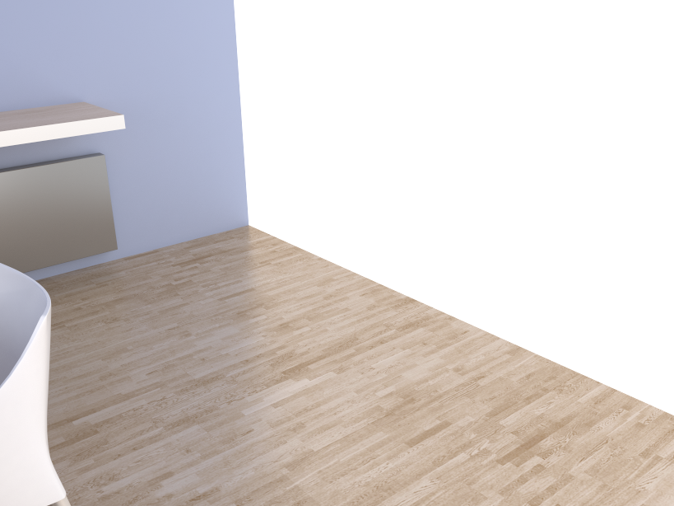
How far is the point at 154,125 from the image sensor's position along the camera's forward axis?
385 cm

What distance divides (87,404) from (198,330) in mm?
632

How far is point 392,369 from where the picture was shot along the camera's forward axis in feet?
9.16

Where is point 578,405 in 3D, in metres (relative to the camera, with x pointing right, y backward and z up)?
(0.85, -2.53, -0.53)

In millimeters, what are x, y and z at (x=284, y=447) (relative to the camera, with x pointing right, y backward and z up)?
(-169, -2351, -626)

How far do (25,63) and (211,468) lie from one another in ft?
7.07

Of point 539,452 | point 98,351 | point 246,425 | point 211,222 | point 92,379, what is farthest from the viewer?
point 211,222

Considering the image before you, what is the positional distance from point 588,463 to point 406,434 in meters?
0.58

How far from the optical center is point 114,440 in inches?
95.0

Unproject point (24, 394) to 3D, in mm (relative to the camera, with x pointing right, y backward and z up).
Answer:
(-633, -1492, -286)

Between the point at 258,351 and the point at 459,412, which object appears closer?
the point at 459,412

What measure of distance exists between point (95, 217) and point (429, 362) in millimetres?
1894

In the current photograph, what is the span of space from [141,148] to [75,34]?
0.64 meters

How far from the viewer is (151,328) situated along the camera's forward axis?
3.16m

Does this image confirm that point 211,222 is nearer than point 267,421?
No

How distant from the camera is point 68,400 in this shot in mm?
2642

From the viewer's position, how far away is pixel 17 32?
332cm

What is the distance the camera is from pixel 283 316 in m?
3.24

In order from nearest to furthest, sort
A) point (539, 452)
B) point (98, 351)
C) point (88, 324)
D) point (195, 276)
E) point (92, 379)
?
point (539, 452)
point (92, 379)
point (98, 351)
point (88, 324)
point (195, 276)

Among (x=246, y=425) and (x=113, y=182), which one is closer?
(x=246, y=425)

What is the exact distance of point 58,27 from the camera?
135 inches

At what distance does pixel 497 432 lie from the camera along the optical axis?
94.6 inches

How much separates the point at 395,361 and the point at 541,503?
0.90m
